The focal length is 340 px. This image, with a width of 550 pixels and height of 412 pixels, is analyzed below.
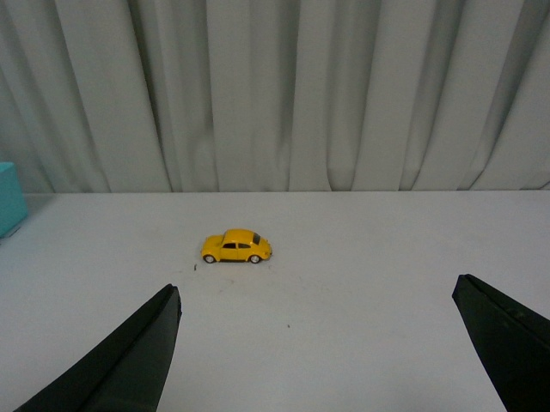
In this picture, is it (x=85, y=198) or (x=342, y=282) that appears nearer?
(x=342, y=282)

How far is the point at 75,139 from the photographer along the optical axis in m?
0.614

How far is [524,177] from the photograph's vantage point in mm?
647

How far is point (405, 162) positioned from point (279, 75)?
28.4 cm

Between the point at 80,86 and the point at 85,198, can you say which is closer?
the point at 80,86

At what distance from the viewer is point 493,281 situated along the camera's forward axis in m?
0.484

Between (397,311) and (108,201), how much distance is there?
584 mm

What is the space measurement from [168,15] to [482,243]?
0.612 meters

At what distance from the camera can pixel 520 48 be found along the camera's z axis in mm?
544

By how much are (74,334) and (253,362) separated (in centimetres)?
22.5

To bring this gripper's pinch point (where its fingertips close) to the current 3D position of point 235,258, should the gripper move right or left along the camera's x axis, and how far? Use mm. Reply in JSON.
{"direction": "left", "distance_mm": 67}

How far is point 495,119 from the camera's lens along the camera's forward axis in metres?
0.605

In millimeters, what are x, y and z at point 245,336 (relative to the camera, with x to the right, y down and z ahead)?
(-36, 151, 408)

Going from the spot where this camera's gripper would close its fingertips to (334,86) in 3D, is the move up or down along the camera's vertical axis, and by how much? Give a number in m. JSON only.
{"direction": "up", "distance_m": 0.230}

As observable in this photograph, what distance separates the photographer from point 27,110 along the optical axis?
579 millimetres

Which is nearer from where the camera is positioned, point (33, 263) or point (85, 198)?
point (33, 263)

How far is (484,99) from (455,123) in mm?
55

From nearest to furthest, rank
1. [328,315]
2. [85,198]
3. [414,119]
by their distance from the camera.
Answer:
[328,315], [414,119], [85,198]

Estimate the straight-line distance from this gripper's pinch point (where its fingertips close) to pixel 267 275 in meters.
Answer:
0.407

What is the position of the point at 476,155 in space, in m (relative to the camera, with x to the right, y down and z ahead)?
(0.378, -0.102, 0.638)

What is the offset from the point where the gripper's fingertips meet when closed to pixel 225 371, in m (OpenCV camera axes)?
(-0.062, 0.152, 0.268)

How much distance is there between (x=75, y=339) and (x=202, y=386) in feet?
0.577

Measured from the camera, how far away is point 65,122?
597mm

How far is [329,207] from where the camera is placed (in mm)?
678

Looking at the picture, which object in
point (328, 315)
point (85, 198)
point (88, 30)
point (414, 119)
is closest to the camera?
point (328, 315)

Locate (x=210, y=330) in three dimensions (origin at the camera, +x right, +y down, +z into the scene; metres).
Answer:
(-0.079, 0.146, 0.416)

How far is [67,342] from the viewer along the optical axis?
40.3 cm
